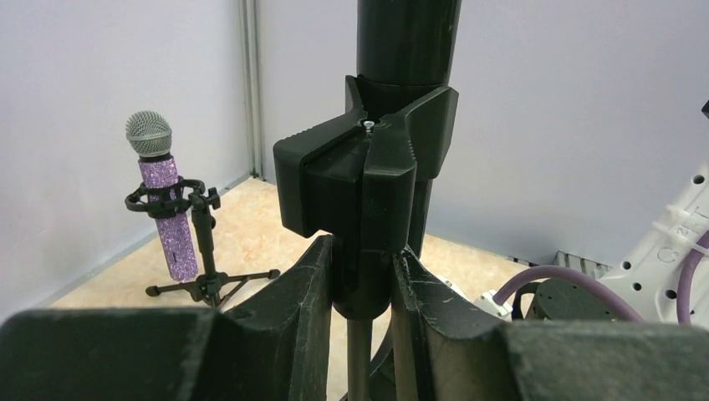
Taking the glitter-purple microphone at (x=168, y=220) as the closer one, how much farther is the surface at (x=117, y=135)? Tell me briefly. 10.6 cm behind.
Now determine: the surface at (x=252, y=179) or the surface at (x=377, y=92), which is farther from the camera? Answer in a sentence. That's the surface at (x=252, y=179).
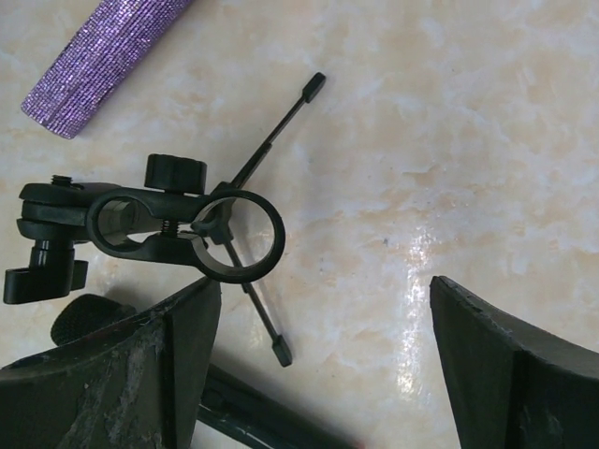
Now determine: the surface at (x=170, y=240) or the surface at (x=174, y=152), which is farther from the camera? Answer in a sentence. That's the surface at (x=174, y=152).
